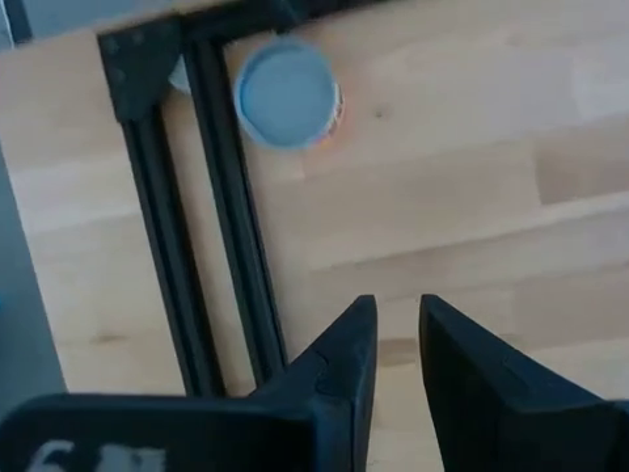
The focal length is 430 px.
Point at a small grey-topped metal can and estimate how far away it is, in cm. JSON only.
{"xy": [287, 91], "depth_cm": 25.7}
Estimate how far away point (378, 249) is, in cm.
29.3
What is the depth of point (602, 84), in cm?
25.7
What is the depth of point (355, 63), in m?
0.278
